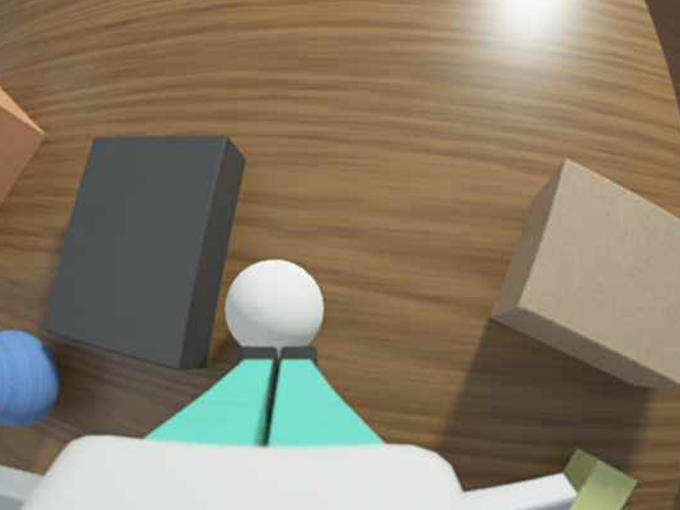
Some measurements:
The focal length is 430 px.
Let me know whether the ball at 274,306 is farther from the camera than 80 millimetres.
yes

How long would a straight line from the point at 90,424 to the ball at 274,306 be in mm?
about 148 millimetres

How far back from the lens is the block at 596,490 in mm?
about 143 millimetres

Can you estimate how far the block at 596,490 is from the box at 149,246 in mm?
about 234 millimetres

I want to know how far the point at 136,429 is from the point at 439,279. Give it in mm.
about 178 millimetres

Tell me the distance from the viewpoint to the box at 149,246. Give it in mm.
about 188 millimetres

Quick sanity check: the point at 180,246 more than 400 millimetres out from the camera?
no

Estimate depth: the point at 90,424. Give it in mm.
about 204 millimetres

